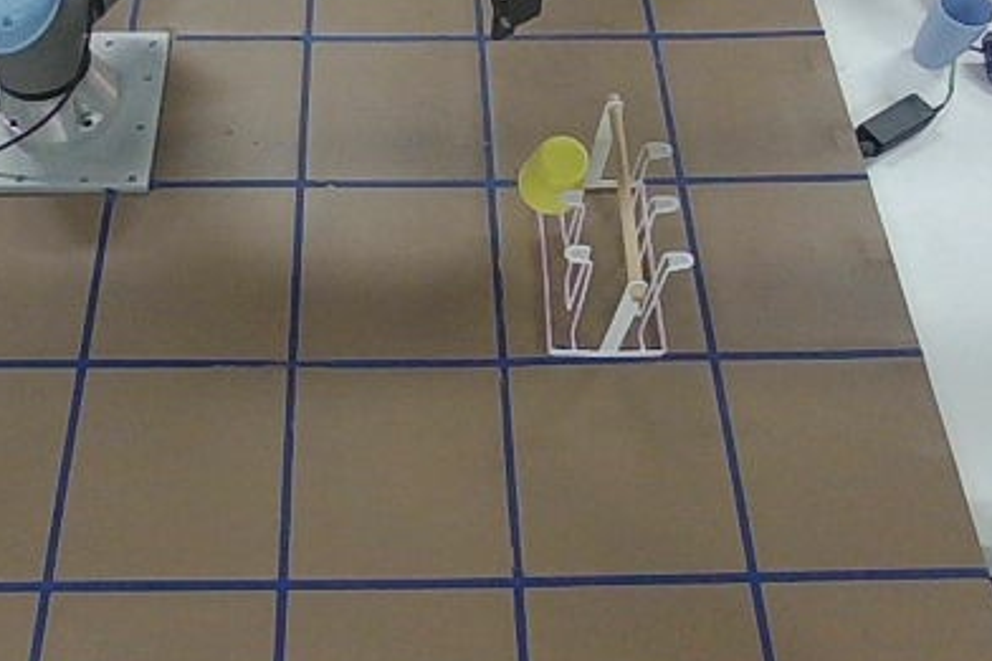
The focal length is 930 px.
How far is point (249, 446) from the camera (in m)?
1.016
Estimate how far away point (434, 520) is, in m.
0.976
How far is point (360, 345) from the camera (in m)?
1.073
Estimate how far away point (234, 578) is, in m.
0.949
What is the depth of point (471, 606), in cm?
93.3
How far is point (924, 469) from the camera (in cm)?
99.6
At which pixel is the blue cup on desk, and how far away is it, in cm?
(955, 18), 129.8 cm
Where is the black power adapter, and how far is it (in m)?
(904, 115), 1.296 m
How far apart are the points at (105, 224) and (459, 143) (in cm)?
45.8
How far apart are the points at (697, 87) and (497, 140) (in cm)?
28.6
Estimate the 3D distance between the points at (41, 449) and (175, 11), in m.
0.631
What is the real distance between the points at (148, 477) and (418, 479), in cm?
29.0
